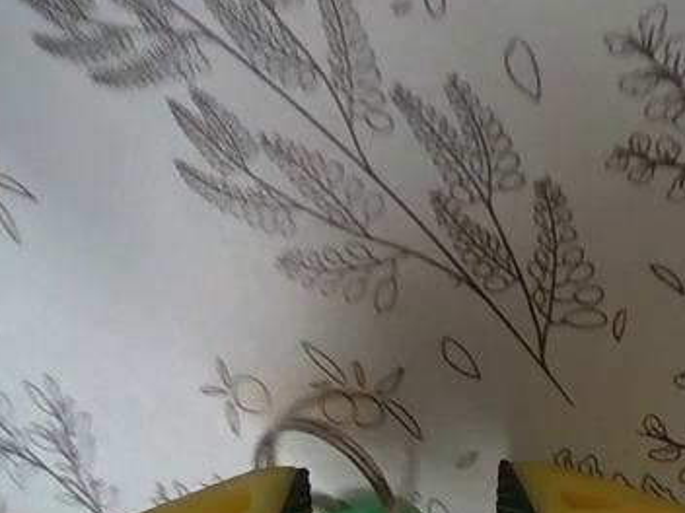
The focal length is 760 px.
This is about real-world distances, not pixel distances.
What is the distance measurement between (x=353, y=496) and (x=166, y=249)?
0.141ft

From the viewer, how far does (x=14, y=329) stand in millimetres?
118

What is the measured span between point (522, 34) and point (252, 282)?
0.047 meters

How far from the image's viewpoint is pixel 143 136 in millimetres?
102

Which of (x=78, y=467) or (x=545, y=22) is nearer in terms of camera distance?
(x=545, y=22)

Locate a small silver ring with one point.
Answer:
[331, 434]

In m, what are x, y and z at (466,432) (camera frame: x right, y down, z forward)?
(0.016, 0.023, 0.100)

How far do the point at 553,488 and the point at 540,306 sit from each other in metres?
0.021

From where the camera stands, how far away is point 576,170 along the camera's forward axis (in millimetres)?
85

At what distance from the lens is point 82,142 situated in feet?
0.344

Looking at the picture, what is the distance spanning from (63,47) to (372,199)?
4.6 cm

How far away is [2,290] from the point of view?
0.117m

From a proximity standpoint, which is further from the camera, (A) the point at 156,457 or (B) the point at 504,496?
(A) the point at 156,457

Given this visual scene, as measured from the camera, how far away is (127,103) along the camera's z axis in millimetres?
101

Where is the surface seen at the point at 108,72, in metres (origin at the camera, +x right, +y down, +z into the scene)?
(-0.031, -0.024, 0.100)

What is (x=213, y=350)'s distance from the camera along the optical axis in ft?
0.356

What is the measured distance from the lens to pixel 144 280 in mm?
108
